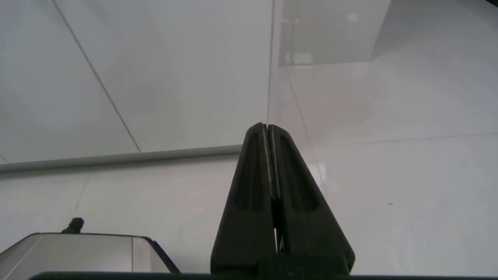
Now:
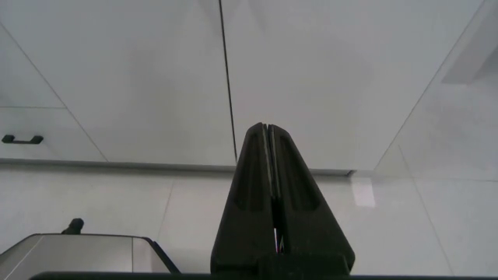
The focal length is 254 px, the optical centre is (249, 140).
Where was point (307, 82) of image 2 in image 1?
[163, 63]
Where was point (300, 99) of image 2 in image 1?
[165, 79]
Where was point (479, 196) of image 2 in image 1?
[368, 155]
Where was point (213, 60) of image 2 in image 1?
[69, 50]
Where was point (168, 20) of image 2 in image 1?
[6, 14]
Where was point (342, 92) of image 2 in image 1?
[199, 70]
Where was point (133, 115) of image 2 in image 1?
[18, 112]
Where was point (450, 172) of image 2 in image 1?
[346, 138]
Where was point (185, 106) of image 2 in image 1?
[64, 97]
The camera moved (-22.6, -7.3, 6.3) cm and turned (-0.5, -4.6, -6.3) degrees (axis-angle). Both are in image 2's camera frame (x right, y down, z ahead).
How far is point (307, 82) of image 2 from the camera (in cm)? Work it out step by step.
Same point in image 1: (163, 63)
Lens distortion: small
With the camera's turn undone = (163, 63) rotated by (0.5, 4.6, 6.3) degrees = (194, 55)
Shift in x = 194 - 307 = -113 px
Pixels from centre = 194 - 249 = -55 px
Depth = (focal length * move right - pixels from centre * move ahead) / shift = (254 * (-22.6) - (-55) * 6.3) / (-113) = (-5740.4 - (-346.5)) / (-113) = -5393.9 / (-113) = 47.7 cm
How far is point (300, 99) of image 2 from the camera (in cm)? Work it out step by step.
Same point in image 1: (165, 79)
Lens distortion: small
With the camera's turn undone = (165, 79) rotated by (0.5, 4.6, 6.3) degrees = (194, 70)
Shift in x = 194 - 300 = -106 px
Pixels from centre = 194 - 249 = -55 px
Depth = (focal length * move right - pixels from centre * move ahead) / shift = (254 * (-22.6) - (-55) * 6.3) / (-106) = (-5740.4 - (-346.5)) / (-106) = -5393.9 / (-106) = 50.9 cm
